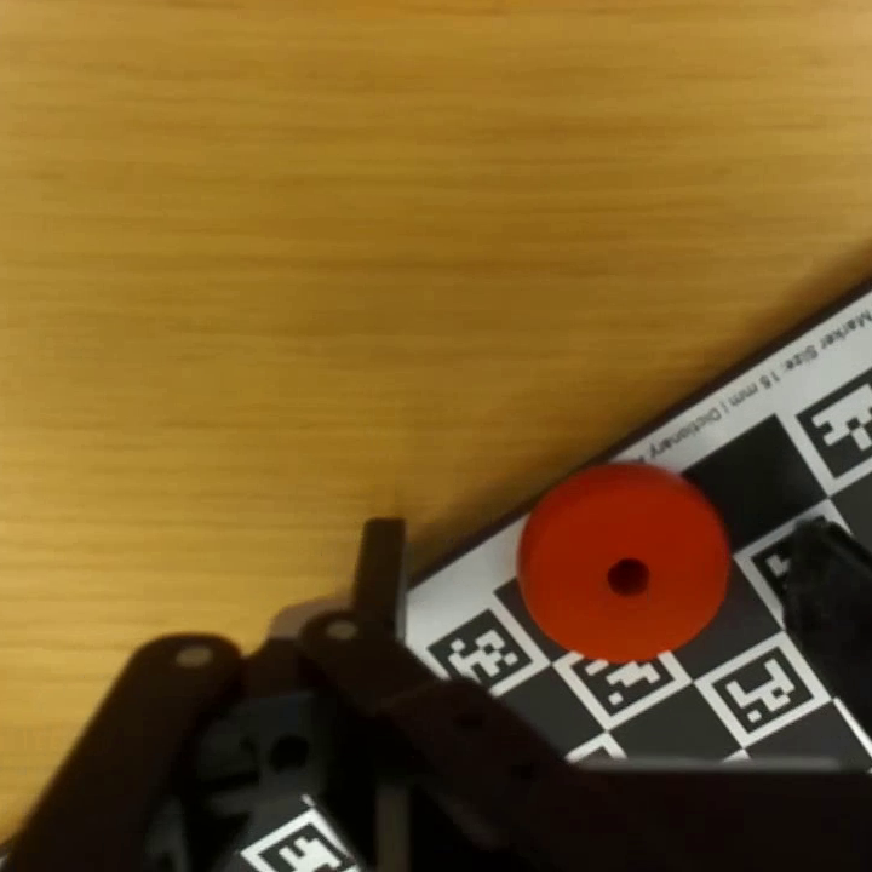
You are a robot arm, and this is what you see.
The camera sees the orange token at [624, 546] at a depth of 0.152 metres.
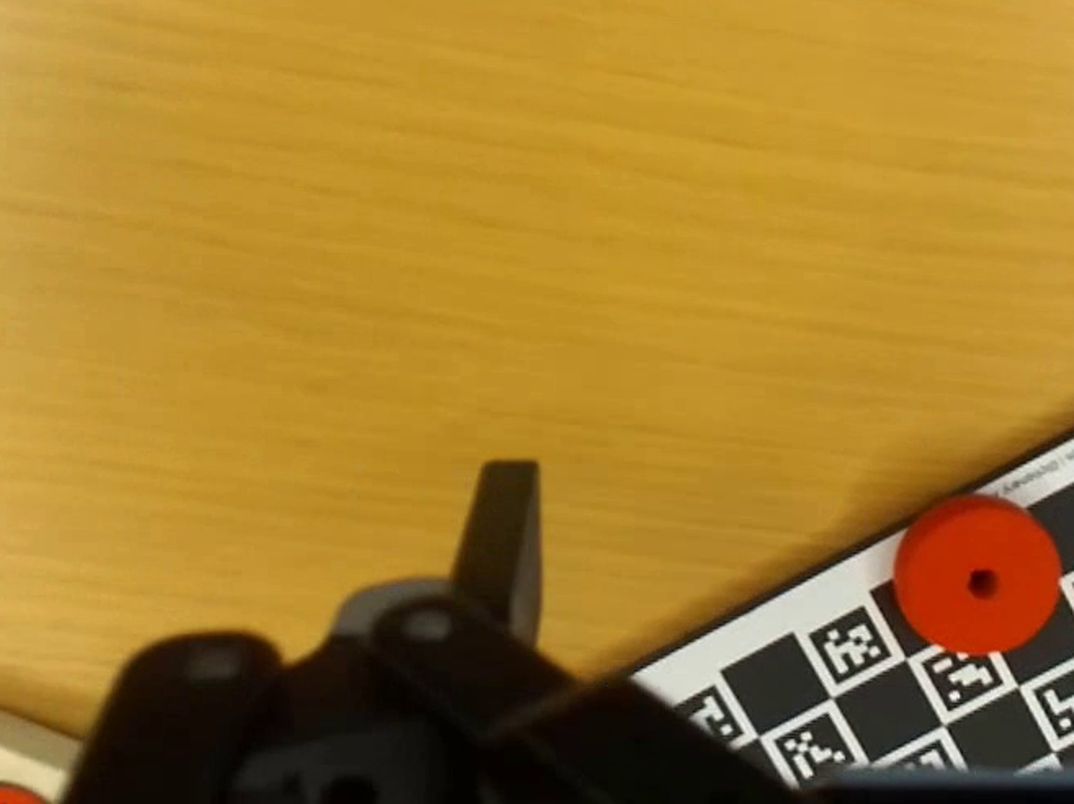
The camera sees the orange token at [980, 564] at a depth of 0.269 metres.
